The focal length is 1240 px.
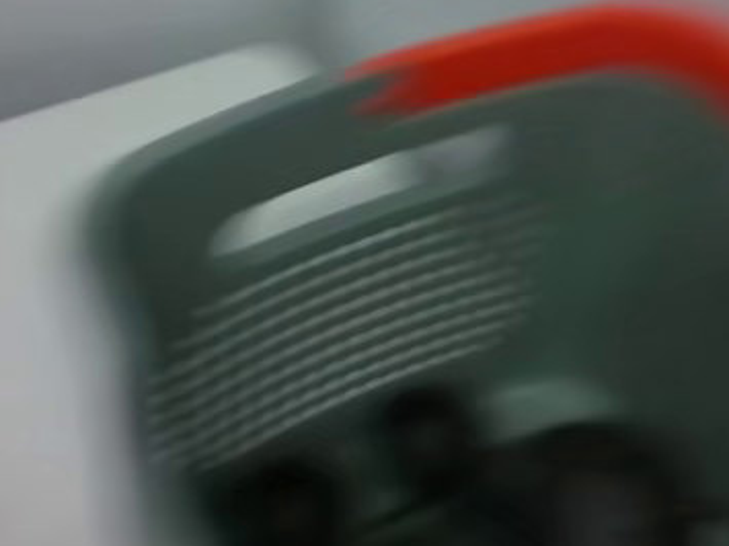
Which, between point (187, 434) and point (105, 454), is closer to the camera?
point (187, 434)

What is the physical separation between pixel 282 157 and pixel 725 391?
21.4 cm

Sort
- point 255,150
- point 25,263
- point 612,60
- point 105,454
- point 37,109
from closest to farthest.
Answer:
point 255,150
point 612,60
point 105,454
point 25,263
point 37,109

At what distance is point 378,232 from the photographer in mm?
469

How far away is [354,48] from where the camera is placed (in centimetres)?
78.6

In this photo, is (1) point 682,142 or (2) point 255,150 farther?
(1) point 682,142

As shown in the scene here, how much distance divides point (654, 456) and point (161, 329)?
7.75 inches

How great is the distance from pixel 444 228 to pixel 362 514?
12.3 centimetres

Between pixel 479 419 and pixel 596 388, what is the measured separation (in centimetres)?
6.3

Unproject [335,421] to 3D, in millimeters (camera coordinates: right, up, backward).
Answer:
(-12, -62, -524)

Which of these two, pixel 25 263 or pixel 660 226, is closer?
pixel 660 226

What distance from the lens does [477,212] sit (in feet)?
1.600

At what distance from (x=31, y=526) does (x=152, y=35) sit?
0.357 meters

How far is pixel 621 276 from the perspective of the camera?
52.7cm

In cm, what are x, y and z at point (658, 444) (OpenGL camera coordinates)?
(11.5, -6.7, -49.4)

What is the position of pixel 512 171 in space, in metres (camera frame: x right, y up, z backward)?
(0.057, 0.039, -0.481)

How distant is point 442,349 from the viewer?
53.2 centimetres

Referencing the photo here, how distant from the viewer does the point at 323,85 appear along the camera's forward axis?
412 millimetres

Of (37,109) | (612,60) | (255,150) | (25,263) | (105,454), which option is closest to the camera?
(255,150)

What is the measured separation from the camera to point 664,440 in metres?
0.548

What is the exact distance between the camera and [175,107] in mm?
715

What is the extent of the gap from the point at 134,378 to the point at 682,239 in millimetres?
256

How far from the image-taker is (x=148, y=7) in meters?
0.751
